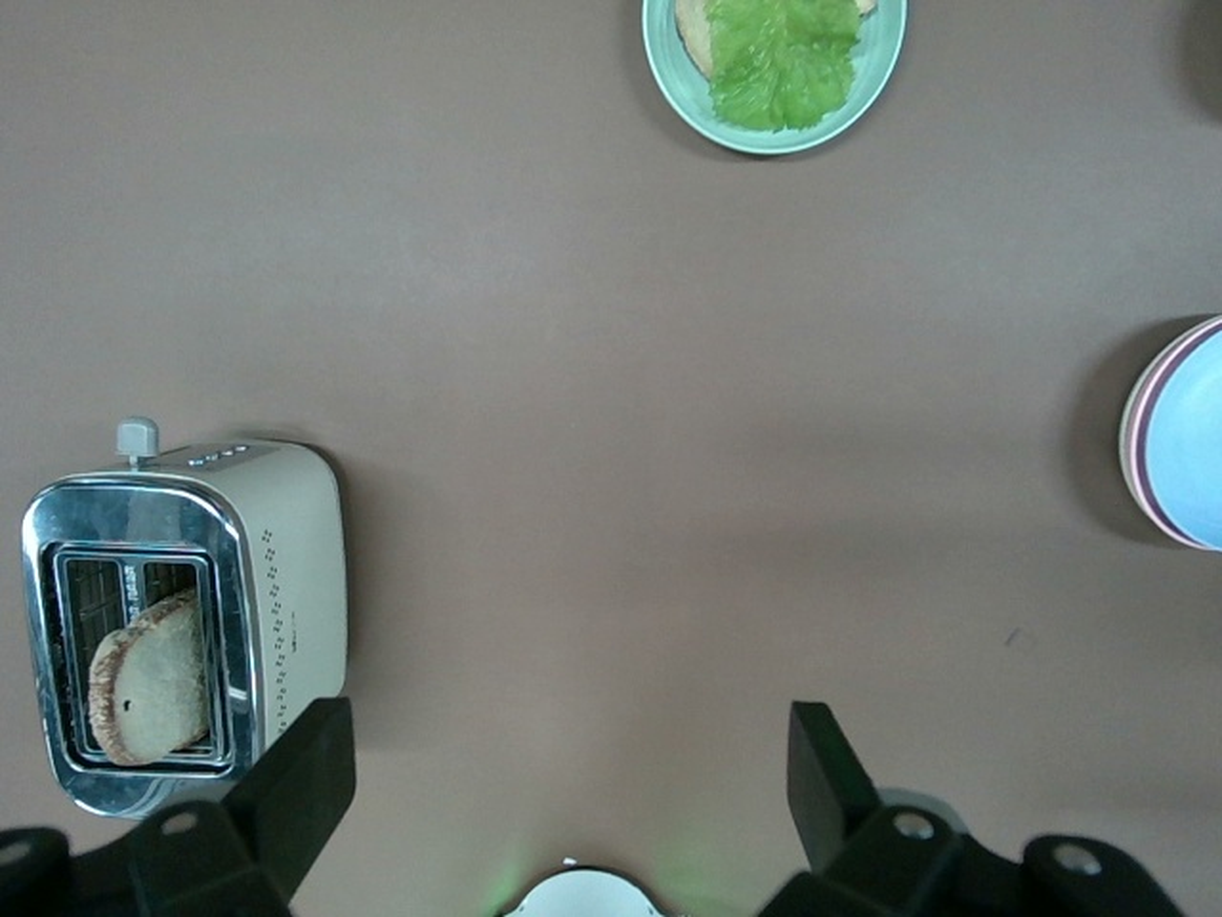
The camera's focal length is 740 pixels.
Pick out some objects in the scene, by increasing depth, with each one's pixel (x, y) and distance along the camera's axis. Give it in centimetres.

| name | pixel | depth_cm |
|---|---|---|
| bread slice | [147, 700] | 46.2 |
| silver toaster | [251, 526] | 49.5 |
| green lettuce leaf | [778, 63] | 56.0 |
| light green plate | [680, 83] | 57.5 |
| stacked blue plate | [1171, 423] | 57.8 |

